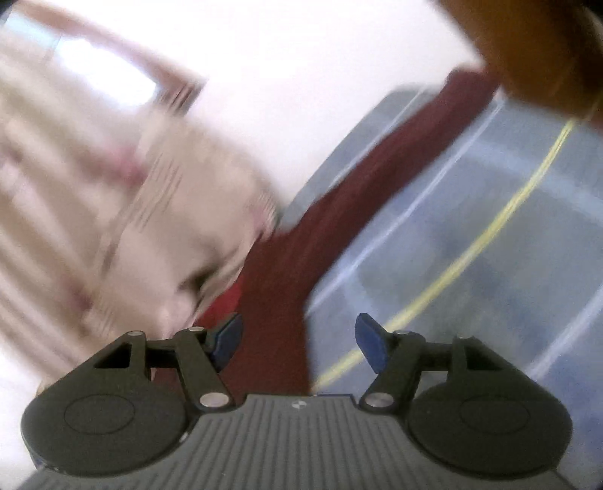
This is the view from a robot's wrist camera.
Which is closer to the camera if you compare pixel (453, 422) and pixel (346, 127)?
Answer: Pixel (453, 422)
Need depth of pixel (386, 266) from the camera. Give it in cm.
Answer: About 26.6 centimeters
what depth is pixel (366, 248) at
Give it in cm.
Answer: About 30.9 centimeters
Please report the distance between the lens and pixel (409, 60). Give it in cm.
Answer: About 48.2 centimeters
Estimate the camera's range to pixel (169, 233). Give it in cm.
Answer: About 55.9 centimeters
How far is pixel (169, 233) to pixel (453, 422), in cm?
Answer: About 60.4 centimeters
Compute the norm of the vector from pixel (386, 266) to pixel (346, 127). Give it in cm.
Answer: About 42.6 centimeters
